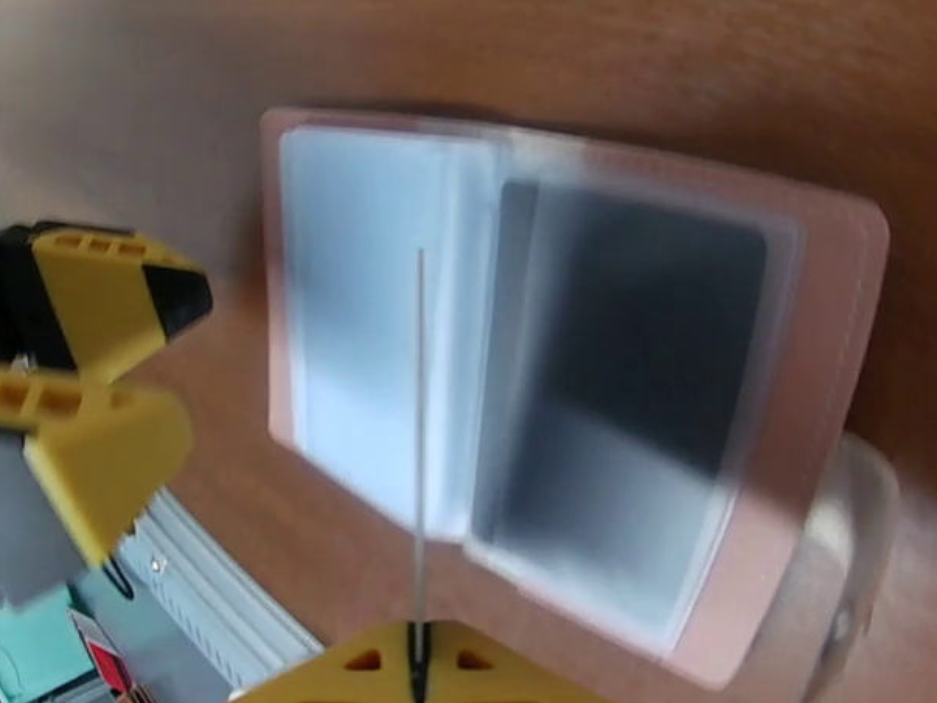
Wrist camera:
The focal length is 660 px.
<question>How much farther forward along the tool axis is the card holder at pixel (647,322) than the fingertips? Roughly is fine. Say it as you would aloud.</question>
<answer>forty-four millimetres</answer>
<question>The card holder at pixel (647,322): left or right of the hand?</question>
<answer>right</answer>
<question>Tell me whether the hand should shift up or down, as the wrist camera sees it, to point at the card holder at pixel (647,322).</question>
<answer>up</answer>
